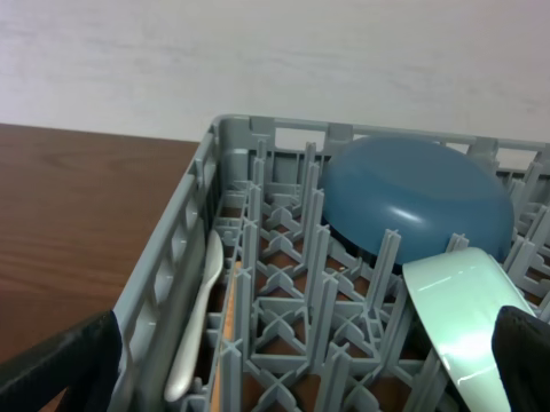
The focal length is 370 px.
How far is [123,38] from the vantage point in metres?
0.54

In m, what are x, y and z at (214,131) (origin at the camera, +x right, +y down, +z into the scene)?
(-0.062, -0.079, 0.399)

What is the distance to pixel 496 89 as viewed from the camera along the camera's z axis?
0.54 metres

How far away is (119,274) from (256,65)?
35.4cm

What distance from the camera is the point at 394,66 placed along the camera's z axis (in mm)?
535

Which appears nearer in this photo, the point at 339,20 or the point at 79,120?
the point at 339,20

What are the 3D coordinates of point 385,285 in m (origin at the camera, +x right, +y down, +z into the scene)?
(0.093, 0.066, 0.304)

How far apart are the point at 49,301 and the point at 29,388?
0.29m

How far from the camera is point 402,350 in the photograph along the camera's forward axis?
270 mm

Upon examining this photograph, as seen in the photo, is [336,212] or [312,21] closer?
[336,212]

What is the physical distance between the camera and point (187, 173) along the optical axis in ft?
0.99

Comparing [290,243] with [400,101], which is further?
[400,101]

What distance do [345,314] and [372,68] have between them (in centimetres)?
38.4

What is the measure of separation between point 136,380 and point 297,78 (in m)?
0.47

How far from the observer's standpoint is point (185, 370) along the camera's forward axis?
0.786 ft

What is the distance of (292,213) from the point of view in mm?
429

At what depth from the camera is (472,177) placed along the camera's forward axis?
36.1cm

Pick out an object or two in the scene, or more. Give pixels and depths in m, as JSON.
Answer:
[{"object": "blue bowl", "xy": [416, 206], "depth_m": 0.311}, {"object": "mint bowl", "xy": [462, 309], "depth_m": 0.186}, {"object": "utensil", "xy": [195, 321], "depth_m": 0.274}]
